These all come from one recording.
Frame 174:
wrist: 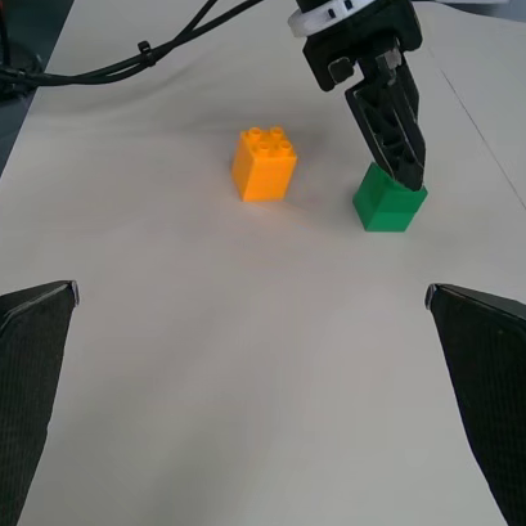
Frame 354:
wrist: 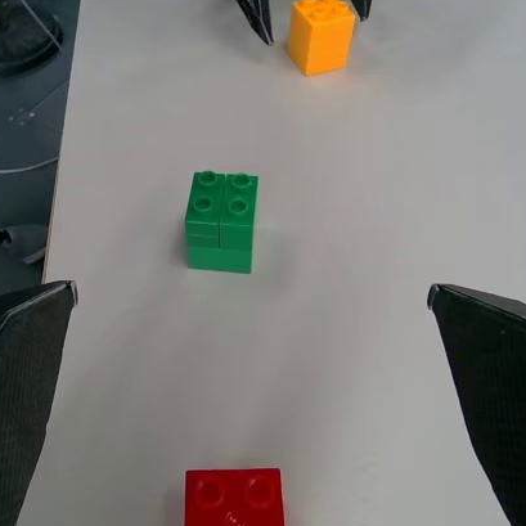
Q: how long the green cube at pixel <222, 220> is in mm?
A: 46 mm
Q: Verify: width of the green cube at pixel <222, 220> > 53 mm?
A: nope
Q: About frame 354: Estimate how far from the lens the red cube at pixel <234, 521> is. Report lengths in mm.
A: 157 mm
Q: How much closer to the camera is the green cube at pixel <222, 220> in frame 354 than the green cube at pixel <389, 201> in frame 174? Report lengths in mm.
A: 109 mm
